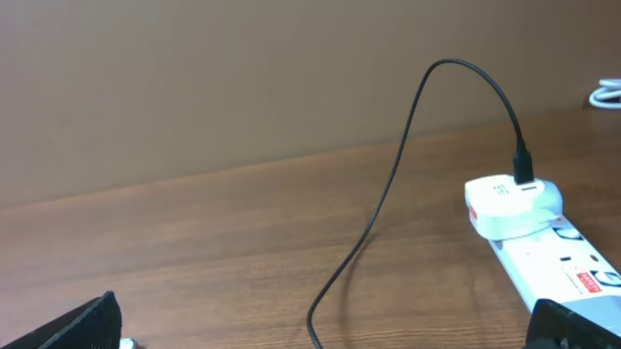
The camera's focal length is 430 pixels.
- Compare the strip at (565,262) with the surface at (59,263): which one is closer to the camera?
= strip at (565,262)
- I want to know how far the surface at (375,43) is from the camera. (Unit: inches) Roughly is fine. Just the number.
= 22
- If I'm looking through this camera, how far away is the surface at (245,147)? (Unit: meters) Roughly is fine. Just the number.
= 0.65
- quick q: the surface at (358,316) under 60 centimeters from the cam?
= Yes.
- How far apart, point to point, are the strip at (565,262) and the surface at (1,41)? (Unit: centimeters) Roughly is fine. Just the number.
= 73
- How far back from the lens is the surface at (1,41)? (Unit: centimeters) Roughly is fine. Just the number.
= 60
